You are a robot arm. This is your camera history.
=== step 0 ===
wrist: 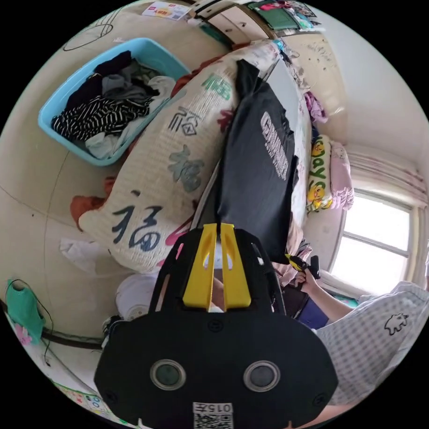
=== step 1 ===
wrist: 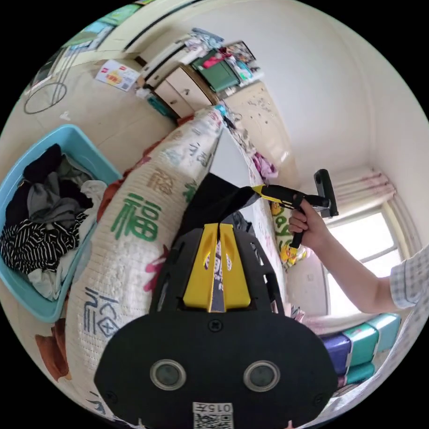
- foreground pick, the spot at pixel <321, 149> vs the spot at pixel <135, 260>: the spot at pixel <135, 260>
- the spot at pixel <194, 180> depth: 0.57 meters
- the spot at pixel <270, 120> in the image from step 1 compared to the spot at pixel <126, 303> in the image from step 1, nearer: the spot at pixel <126, 303> in the image from step 1
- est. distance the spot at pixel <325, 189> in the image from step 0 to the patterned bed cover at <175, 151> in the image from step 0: 2.10 meters
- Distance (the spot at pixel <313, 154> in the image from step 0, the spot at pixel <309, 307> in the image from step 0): 2.25 meters
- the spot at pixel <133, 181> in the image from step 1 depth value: 0.36 meters
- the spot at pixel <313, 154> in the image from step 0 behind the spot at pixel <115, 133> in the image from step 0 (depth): 1.26 meters
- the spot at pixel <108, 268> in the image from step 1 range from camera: 0.21 meters
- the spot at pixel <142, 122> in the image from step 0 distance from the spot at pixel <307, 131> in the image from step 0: 2.17 meters
